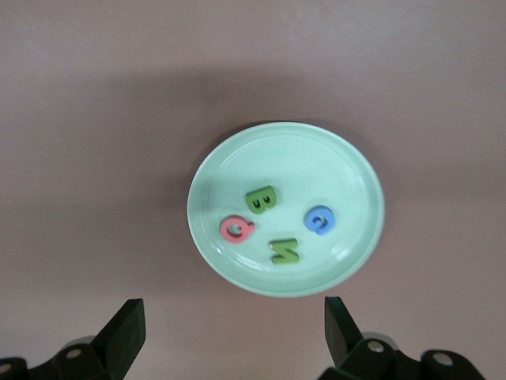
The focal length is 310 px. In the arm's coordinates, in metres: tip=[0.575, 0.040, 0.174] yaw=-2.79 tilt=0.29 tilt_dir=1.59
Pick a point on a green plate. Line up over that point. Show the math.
Green plate: at (360, 237)
Going straight down, the gripper lands at: (258, 185)
Offset right in the image ≈ 0.111 m
Offset up in the image ≈ -0.052 m
Image right, in the arm's axes = (cos(yaw), sin(yaw)) = (cos(-2.79), sin(-2.79)) = (-0.939, -0.344)
Image up, in the arm's axes = (-sin(yaw), cos(yaw)) = (0.344, -0.939)
Move = offset right · image right + offset up · image up = 0.111 · (-0.939, -0.344) + (-0.052) · (0.344, -0.939) = (-0.122, 0.011) m
Target = tip + move = (0.575, 0.040) + (-0.122, 0.011) = (0.453, 0.051) m
Distance to move = √((-0.122)² + 0.011²) = 0.122 m
Already lined up (within 0.02 m)? 0.122 ≥ 0.02, so no
